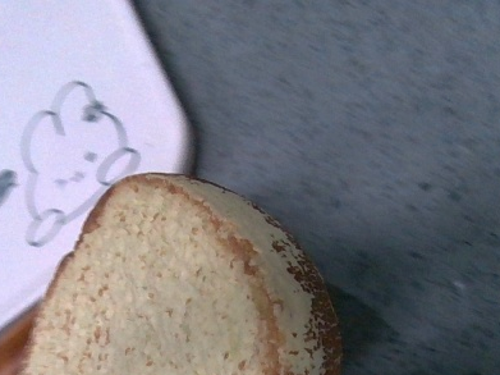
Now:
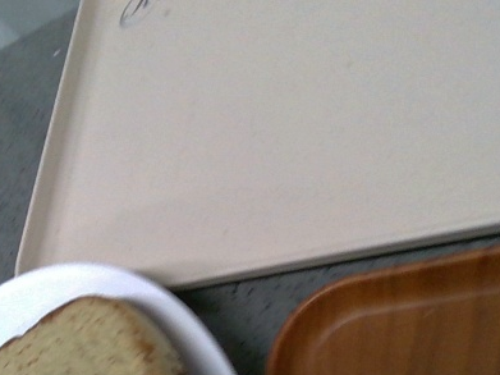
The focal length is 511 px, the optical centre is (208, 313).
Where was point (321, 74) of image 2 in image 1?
out of view
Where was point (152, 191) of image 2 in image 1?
out of view
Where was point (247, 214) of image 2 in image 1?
out of view
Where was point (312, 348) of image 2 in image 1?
out of view
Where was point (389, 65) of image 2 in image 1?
out of view
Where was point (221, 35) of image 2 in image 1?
out of view
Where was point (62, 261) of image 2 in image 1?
out of view
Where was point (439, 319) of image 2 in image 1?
out of view
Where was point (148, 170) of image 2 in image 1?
out of view
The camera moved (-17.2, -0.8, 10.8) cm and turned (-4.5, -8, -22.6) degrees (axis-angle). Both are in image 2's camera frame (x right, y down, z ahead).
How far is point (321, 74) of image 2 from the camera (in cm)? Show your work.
Match in image 1: out of view, so can't triangulate
Depth by eye ≈ 21.5 cm
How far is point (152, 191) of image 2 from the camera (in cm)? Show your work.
Match in image 1: out of view, so can't triangulate
Depth by eye ≈ 24.8 cm
